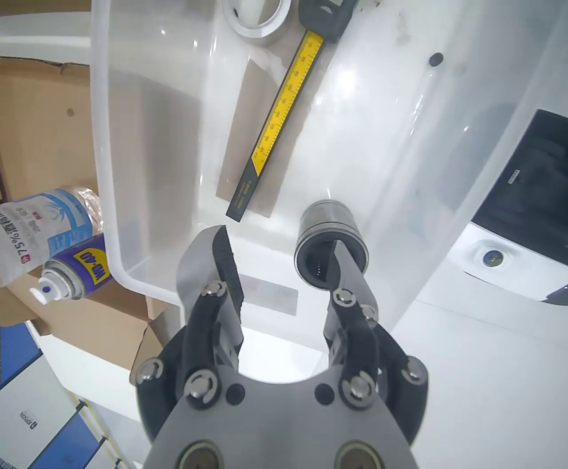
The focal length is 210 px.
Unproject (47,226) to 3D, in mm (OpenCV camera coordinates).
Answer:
(-213, -16, 181)

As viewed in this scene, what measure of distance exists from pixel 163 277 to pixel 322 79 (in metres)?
0.198

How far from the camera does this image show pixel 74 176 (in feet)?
0.764

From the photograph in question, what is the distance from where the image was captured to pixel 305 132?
17.6 cm

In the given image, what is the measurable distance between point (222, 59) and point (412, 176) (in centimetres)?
18.3

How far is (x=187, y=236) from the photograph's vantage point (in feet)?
0.753

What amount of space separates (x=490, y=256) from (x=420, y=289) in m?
0.638

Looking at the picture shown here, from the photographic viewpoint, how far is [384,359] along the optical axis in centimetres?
7.5

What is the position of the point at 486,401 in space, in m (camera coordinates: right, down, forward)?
(1.267, 0.966, 1.151)

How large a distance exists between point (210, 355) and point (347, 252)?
0.087 m

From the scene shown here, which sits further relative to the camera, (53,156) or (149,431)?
(53,156)

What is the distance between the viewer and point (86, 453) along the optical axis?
3.163 meters

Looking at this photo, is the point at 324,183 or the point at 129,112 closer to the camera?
the point at 129,112

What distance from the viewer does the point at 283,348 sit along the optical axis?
0.300m

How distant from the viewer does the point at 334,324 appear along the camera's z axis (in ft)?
0.286

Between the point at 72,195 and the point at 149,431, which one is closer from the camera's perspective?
the point at 149,431

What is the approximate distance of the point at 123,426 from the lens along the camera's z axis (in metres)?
3.039

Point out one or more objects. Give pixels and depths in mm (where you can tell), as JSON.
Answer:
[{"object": "spray can", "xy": [80, 271], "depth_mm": 169}, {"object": "caliper", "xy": [285, 102], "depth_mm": 162}, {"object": "ring", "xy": [254, 17]}, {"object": "bin", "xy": [100, 133], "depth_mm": 107}, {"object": "bottle", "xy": [39, 226]}, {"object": "bearing", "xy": [325, 222], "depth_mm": 148}]
